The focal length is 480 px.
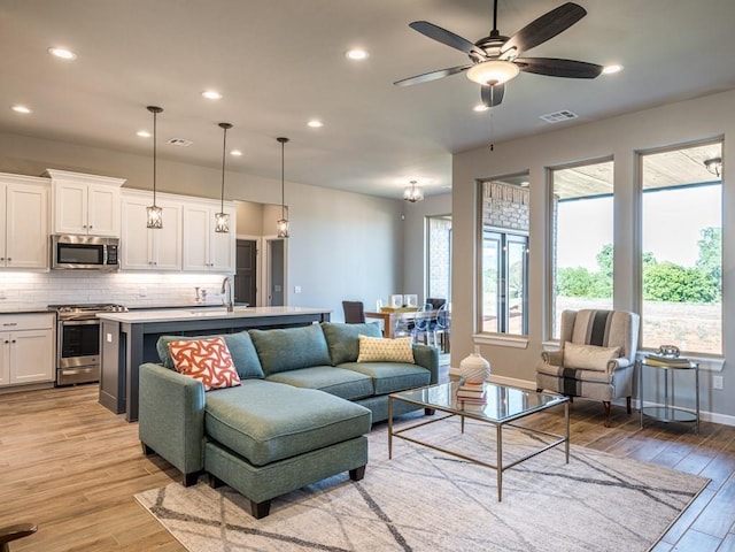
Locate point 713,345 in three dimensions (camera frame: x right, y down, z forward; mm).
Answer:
(3218, 646, 4445)

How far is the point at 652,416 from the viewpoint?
4137 mm

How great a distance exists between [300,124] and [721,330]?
462 cm

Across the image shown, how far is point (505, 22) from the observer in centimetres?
315

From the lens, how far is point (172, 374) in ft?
10.2

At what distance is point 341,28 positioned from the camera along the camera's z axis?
3.21 metres

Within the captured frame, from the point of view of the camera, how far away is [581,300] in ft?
17.6

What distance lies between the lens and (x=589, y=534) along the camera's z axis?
240 cm

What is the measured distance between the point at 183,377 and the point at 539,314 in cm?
403

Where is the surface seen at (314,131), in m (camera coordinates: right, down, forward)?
(-0.61, -1.66, 5.51)

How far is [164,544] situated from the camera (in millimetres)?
2287

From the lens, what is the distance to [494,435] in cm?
389

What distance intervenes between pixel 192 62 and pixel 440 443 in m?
3.53

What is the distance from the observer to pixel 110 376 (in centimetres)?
455

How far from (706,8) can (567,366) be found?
306cm

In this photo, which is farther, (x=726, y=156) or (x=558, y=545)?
(x=726, y=156)

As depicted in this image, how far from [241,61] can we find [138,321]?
2351 millimetres

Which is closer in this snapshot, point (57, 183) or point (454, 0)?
point (454, 0)

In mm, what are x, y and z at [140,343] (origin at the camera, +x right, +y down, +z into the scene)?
(-2013, 596, 4246)

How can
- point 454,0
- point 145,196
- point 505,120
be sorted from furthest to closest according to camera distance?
point 145,196, point 505,120, point 454,0

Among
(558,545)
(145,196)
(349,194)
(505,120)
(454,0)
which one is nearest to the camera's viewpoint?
(558,545)

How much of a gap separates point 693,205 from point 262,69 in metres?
4.21

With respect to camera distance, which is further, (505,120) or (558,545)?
(505,120)
